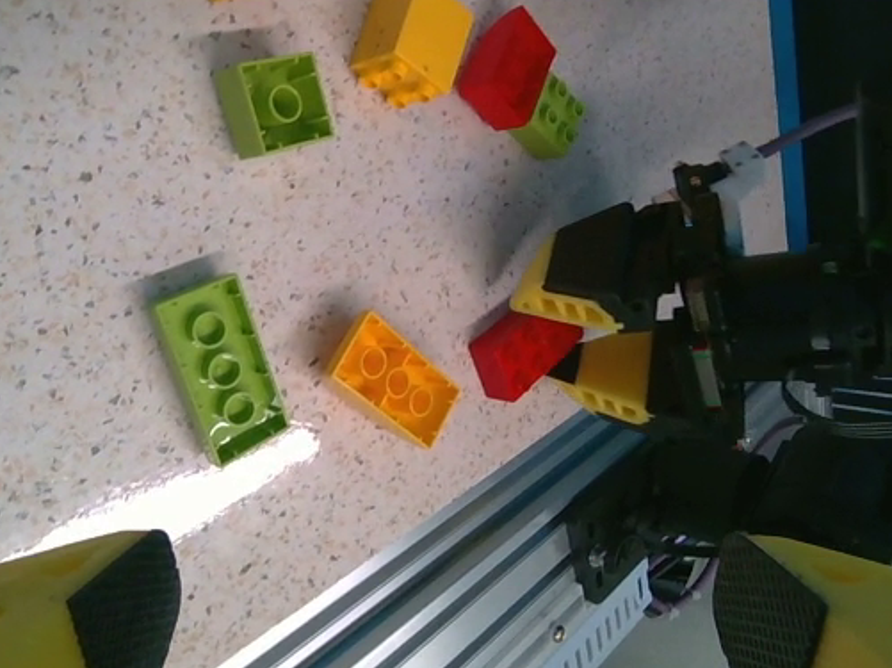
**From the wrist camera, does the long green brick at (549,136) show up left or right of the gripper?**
right

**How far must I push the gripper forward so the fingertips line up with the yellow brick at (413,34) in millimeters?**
226

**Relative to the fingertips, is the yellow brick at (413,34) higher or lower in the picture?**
higher

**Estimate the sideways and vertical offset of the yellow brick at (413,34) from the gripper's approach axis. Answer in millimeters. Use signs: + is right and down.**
(-14, -47)

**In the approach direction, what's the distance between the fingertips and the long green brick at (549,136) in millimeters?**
286

